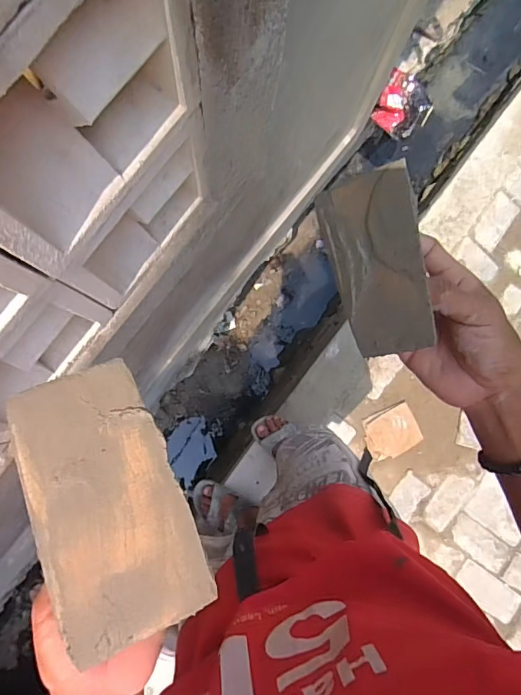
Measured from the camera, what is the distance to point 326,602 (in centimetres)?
35.0

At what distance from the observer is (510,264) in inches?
57.65

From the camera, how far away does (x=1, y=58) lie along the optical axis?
20.9cm

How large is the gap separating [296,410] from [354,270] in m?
1.101

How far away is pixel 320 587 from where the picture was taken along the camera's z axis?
1.218ft

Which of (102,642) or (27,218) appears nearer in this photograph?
(102,642)

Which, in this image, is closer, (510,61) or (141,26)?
(141,26)

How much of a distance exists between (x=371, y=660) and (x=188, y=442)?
1.442 meters

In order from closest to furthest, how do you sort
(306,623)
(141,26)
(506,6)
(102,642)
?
(102,642)
(141,26)
(306,623)
(506,6)

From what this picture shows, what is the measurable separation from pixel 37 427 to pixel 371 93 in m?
1.031

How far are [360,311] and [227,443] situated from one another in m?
1.412

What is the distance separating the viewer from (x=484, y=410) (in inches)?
12.88

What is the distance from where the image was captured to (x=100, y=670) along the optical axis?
276mm

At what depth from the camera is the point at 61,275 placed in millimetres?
392

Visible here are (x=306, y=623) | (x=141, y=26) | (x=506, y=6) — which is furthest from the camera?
(x=506, y=6)

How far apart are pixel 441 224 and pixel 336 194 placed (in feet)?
4.180

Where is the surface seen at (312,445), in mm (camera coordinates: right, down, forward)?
(82, 154, 729)

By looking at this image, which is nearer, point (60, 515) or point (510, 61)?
point (60, 515)

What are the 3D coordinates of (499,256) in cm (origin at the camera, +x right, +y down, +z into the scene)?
(75.7, -28.8, 146.6)

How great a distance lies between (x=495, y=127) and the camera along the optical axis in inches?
57.76

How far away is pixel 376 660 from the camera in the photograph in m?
0.250

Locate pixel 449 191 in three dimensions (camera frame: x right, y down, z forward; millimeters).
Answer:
(588, -486, 1440)

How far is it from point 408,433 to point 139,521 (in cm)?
124.9
